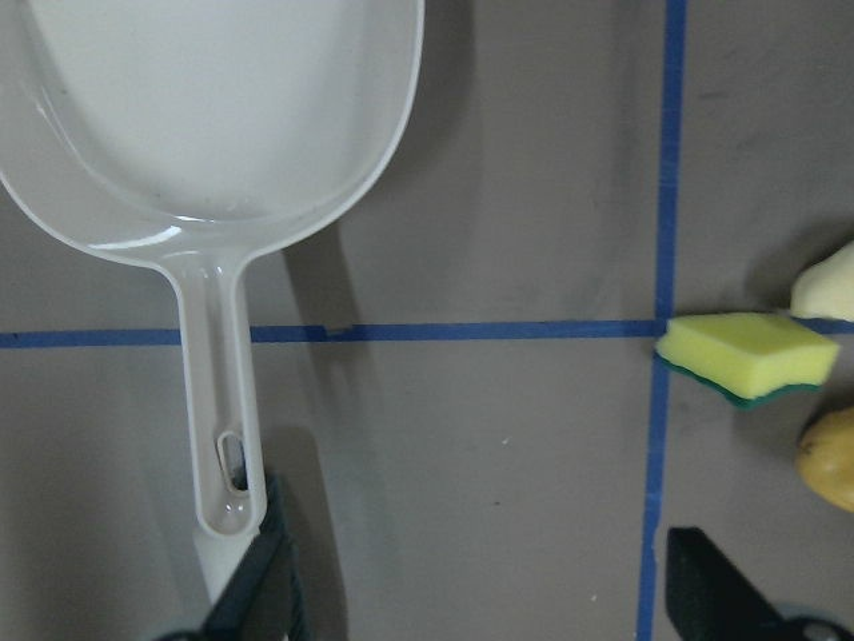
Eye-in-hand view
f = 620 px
Question: Is the yellow-green sponge wedge at (754, 357) situated within 0.097 meters of the tips of the gripper's fingers, straight-line? Write 1 for yes and 0 for no.
Answer: 0

Question: Which side of the handle at (208, 283) is the yellow-green sponge wedge at (754, 357) on in the image, left or right?
Answer: right

Question: Would the fingertips stop short of being level with the handle at (208, 283) if the gripper moved 0.06 meters the way it points? Write 1 for yes and 0 for no.
Answer: 1

